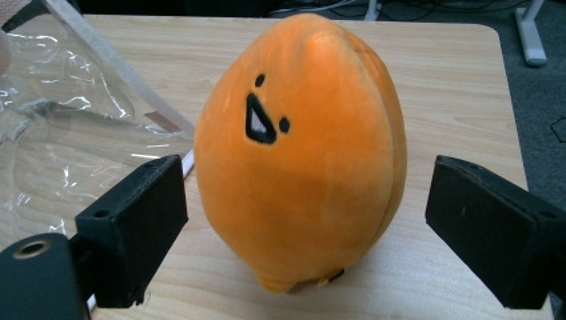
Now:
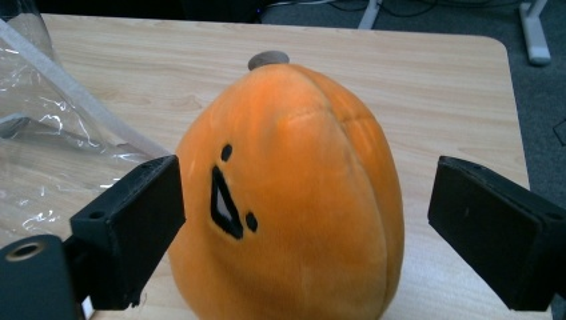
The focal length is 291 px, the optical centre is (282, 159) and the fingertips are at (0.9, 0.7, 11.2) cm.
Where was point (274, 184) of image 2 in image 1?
[304, 86]
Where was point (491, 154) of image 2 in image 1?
[486, 121]
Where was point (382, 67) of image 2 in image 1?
[383, 52]
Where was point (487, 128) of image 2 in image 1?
[482, 101]
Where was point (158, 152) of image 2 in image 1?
[180, 121]
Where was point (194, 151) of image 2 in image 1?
[228, 90]
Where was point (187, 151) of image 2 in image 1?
[221, 93]
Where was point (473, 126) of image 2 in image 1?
[468, 99]
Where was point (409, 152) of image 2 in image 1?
[410, 123]
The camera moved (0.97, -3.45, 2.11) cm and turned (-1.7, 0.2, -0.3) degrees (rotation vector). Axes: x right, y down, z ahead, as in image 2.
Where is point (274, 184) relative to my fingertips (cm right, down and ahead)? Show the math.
Same point in image 1: (304, 86)
Lens distortion: small
With the camera's turn undone = (304, 86) rotated by (1.7, -0.2, 0.3) degrees = (304, 77)
Parallax in y = 77 - 184 = -107 px
Pixels from centre = 77 - 159 = -82 px
Depth = (focal length * move down - pixels from centre * move ahead) / parallax = (291 * (-3.45) - (-82) * 2.11) / (-107) = (-1003.95 - (-173.02)) / (-107) = -830.93 / (-107) = 7.8 cm
Right of the camera = (x - centre x) * depth / focal length = (274 - 282) * 7.8 / 291 = -0.2 cm
Down from the camera = (y - centre y) * depth / focal length = (184 - 159) * 7.8 / 291 = 0.7 cm
From the fingertips = (right, down, depth) - fingertips = (-0.2, 0.7, 7.8) - (0.9, 0.7, 11.2) = (-1.1, 0.0, -3.4) cm
Is that point where the fingertips would close? maybe
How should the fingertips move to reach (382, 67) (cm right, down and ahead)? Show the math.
Same point in image 1: (383, 52)
Lens distortion: small
With the camera's turn undone = (383, 52) rotated by (1.7, -0.2, 0.3) degrees = (384, 43)
Parallax in y = 43 - 67 = -24 px
Pixels from centre = 43 - 159 = -116 px
Depth = (focal length * move down - pixels from centre * move ahead) / parallax = (291 * (-3.45) - (-116) * 2.11) / (-24) = (-1003.95 - (-244.76)) / (-24) = -759.19 / (-24) = 31.6 cm
Right of the camera ~ 10.9 cm
Down from the camera ~ -10.1 cm
From the fingertips = (right, down, depth) - fingertips = (10.9, -10.1, 31.6) - (0.9, 0.7, 11.2) = (10.0, -10.8, 20.4) cm
Is that point where the fingertips would close? no
